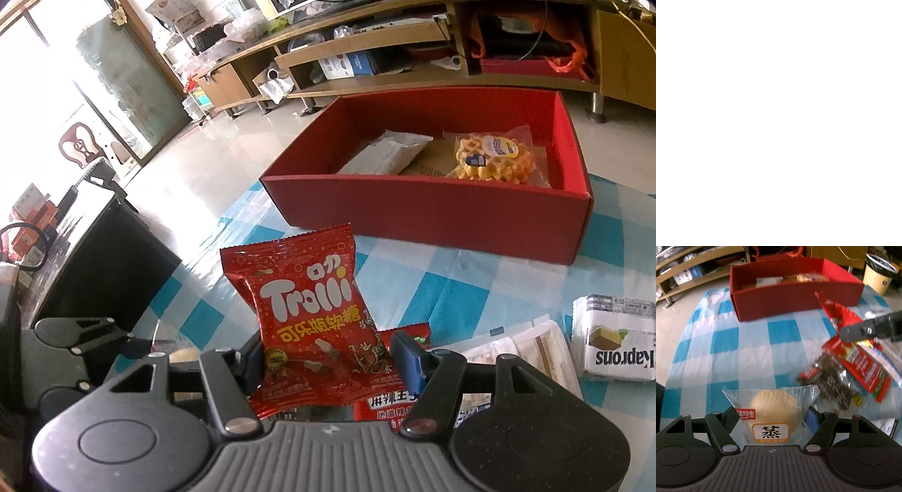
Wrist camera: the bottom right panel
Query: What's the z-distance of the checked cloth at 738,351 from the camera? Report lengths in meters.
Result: 0.233 m
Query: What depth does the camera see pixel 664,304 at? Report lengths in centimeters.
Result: 83.0 cm
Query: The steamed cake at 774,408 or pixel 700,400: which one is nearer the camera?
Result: the steamed cake at 774,408
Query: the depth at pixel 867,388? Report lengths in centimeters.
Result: 19.2 cm
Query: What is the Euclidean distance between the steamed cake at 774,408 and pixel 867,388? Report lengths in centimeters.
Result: 15.8 cm
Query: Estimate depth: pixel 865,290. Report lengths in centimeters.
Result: 33.6 cm
